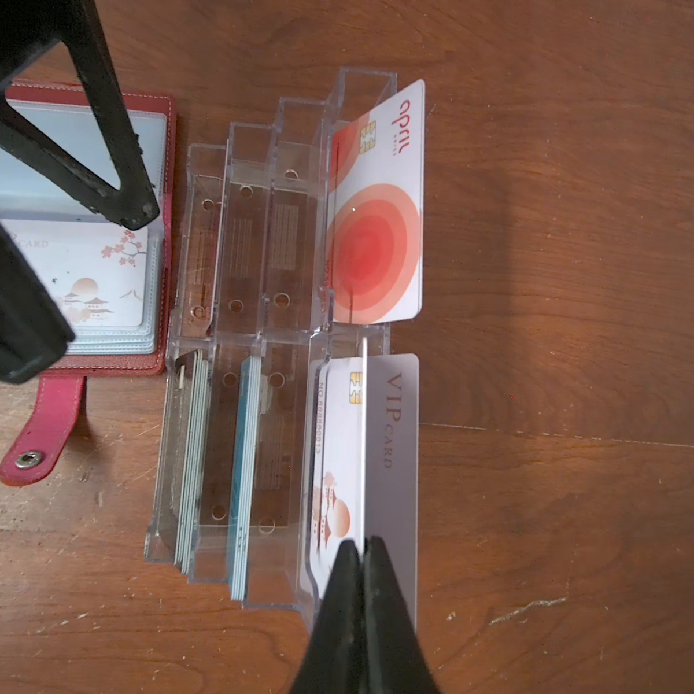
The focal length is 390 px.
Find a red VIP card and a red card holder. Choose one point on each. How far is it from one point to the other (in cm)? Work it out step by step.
Red VIP card: pixel (377, 155), depth: about 16.3 cm
Red card holder: pixel (30, 458), depth: about 18.7 cm
Difference in the image plane: about 20.7 cm
Depth difference = 18.7 - 16.3 = 2.4 cm
Total distance = sqrt(difference in the image plane^2 + depth difference^2) = sqrt(20.7^2 + 2.4^2) = 20.8 cm
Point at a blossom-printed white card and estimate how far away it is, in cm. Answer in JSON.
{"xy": [88, 258], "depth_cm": 21.0}
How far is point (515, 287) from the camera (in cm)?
26.9
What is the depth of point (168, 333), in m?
0.224
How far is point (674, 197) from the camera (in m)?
0.304
